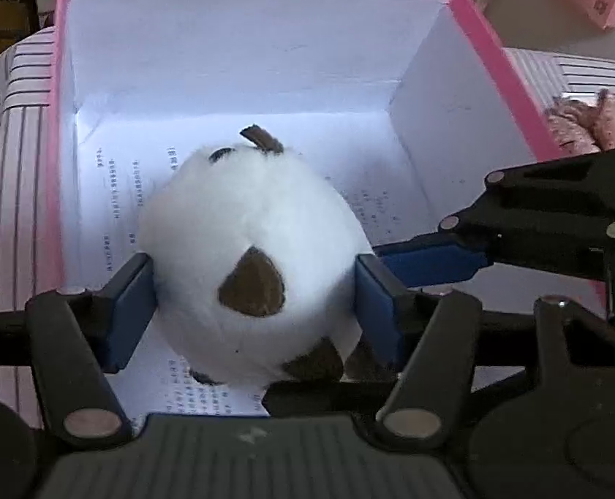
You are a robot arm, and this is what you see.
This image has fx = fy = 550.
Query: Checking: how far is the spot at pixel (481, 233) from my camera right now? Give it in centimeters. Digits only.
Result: 17.8
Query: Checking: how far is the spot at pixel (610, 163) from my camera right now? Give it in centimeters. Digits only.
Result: 16.9
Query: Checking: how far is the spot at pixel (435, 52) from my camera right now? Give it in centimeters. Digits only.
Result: 28.4
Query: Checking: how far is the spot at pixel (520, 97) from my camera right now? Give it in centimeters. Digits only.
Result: 23.6
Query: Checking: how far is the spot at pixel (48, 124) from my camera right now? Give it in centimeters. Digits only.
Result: 16.5
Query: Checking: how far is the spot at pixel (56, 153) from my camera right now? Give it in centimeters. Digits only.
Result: 16.5
